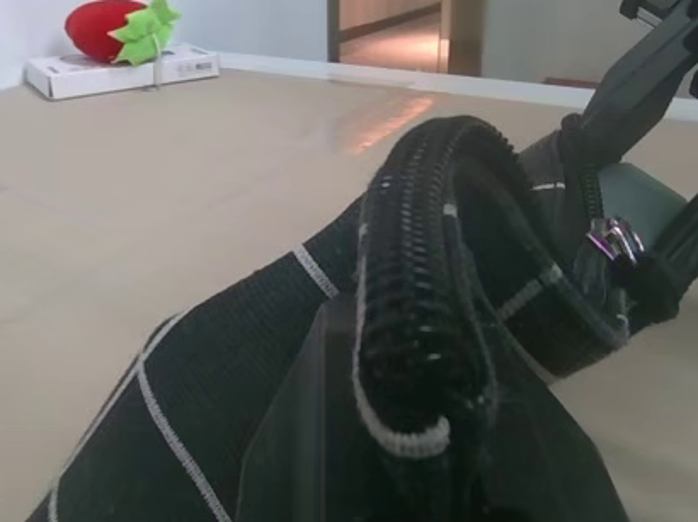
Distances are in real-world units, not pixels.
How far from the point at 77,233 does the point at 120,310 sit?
0.311 feet

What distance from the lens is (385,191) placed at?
7.8 cm

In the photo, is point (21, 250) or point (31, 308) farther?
point (21, 250)

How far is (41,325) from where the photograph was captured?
0.919 feet

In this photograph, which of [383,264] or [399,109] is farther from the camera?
[399,109]

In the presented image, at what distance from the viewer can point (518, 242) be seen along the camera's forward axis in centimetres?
10.1

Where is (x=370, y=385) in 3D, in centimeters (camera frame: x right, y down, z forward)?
(0.2, 1.2, 6.3)

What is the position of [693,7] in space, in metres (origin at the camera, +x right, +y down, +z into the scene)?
(0.086, -0.063, 0.168)

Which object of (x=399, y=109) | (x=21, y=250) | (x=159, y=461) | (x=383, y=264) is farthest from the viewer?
(x=399, y=109)

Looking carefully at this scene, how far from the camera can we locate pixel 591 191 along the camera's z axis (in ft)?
0.50

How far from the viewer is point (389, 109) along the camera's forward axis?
0.61 m

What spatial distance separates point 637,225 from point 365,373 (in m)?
0.11

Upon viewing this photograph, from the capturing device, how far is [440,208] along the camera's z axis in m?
0.08

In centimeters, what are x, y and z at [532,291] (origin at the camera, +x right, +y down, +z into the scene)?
(2.8, 0.5, 10.3)

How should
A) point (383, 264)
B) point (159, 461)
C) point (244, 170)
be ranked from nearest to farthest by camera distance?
point (383, 264) < point (159, 461) < point (244, 170)

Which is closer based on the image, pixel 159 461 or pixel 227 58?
pixel 159 461

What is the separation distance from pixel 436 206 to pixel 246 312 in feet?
0.14

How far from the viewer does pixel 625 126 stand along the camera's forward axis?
0.16 m

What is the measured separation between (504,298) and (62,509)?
0.08 meters

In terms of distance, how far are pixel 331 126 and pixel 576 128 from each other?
41.3cm

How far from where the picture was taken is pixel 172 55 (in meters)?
0.73

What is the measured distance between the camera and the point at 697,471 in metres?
0.20
